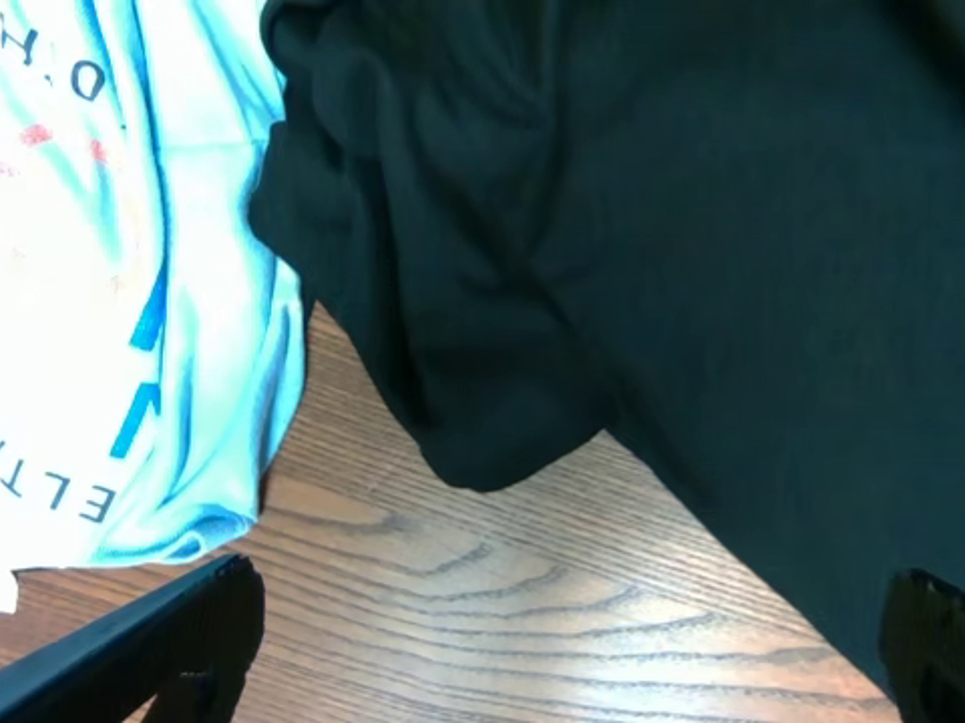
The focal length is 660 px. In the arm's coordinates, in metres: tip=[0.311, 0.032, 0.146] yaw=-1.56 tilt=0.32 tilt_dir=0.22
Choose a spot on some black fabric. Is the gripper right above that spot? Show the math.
Black fabric: pixel (785, 237)
Going straight down, the gripper lands at: (600, 395)
Gap right in the image ≈ 0.065 m
Gap up in the image ≈ 0.058 m
Image right, in the arm's axes = (cos(yaw), sin(yaw)) = (cos(-1.56), sin(-1.56)) = (0.011, -1.000)
Image up, in the arm's axes = (-sin(yaw), cos(yaw)) = (1.000, 0.011)
Move = gap right × image right + gap up × image up = 0.065 × (0.011, -1.000) + 0.058 × (1.000, 0.011) = (0.059, -0.064) m
New position = tip + move = (0.311, 0.032) + (0.059, -0.064) = (0.370, -0.032) m
Length of the move = √(0.059² + (-0.064)²) = 0.087 m
Lined up (within 0.02 m)? 0.087 ≥ 0.02, so no
